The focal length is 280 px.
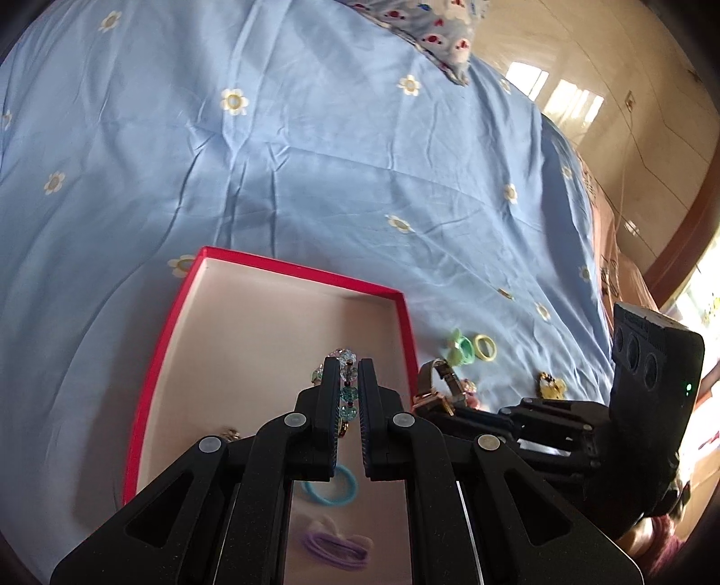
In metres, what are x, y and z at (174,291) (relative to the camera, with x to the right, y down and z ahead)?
(-0.161, -0.004, 0.223)

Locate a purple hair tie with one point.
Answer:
[335, 547]

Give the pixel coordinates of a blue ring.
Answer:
[347,488]

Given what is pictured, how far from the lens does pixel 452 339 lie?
0.963 feet

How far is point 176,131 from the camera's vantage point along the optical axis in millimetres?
300

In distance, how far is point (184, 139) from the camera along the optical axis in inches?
12.22

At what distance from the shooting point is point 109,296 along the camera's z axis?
183mm

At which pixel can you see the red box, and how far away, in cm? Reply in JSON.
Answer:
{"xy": [288, 267], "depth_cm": 26.6}

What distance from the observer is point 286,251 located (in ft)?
1.040

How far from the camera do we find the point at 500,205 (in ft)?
1.760

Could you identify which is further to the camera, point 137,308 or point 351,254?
point 351,254

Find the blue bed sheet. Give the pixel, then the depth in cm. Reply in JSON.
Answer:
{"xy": [270, 135], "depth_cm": 36.7}

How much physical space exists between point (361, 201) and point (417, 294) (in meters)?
0.185

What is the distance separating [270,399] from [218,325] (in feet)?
0.261

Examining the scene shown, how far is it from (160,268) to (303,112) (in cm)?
32.8

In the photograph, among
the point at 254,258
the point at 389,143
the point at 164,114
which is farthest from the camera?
the point at 389,143

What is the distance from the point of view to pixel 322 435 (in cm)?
7.5

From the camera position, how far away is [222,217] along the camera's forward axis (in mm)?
331

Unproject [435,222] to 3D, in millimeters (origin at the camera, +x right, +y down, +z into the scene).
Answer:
(157, -131, 464)

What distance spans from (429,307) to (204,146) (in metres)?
0.391

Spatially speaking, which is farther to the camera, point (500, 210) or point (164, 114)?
point (500, 210)
